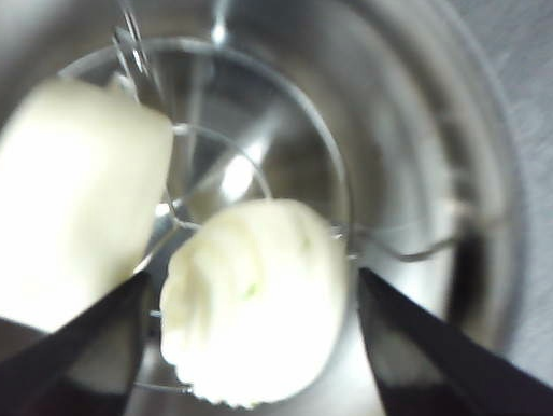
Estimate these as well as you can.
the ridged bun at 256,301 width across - 48 mm
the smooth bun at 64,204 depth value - 108 mm
